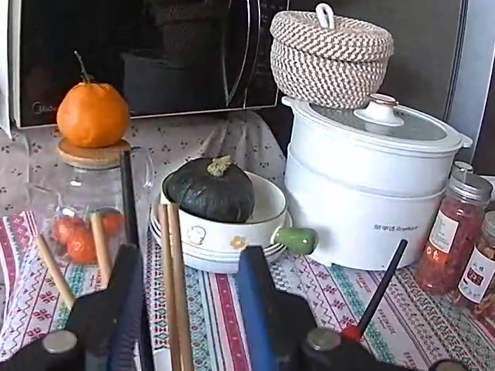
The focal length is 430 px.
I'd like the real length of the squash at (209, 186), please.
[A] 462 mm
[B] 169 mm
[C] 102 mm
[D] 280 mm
C
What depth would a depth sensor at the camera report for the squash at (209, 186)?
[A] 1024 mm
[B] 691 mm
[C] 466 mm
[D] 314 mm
C
